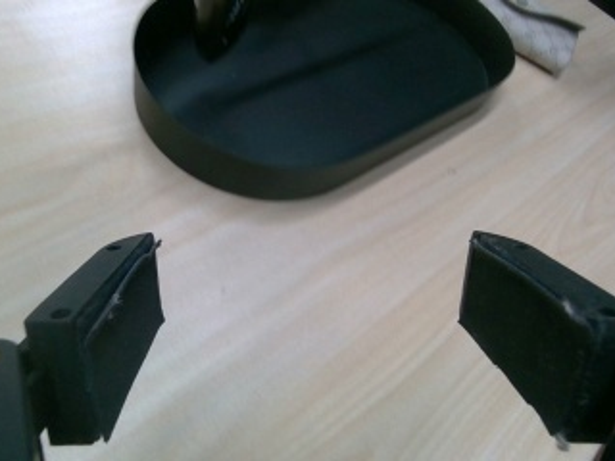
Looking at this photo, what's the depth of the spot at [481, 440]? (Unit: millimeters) The camera is 193 mm from the spot at [481, 440].
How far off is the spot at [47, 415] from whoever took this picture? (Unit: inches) I'd estimate 2.5 in.
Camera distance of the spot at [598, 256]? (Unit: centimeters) It's 28.2 cm away.
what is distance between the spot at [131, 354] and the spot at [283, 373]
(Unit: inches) Best guess: 4.2 in.
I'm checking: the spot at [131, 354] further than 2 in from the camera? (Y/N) Y
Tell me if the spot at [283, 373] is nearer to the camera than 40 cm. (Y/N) Y
